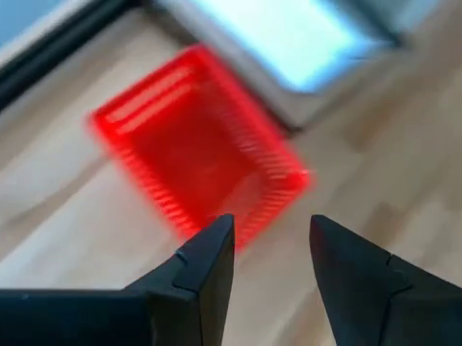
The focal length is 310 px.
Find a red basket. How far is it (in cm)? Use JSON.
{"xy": [188, 133], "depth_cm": 30.0}
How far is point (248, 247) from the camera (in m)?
0.297
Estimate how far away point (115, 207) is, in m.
0.279
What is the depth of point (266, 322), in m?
0.290
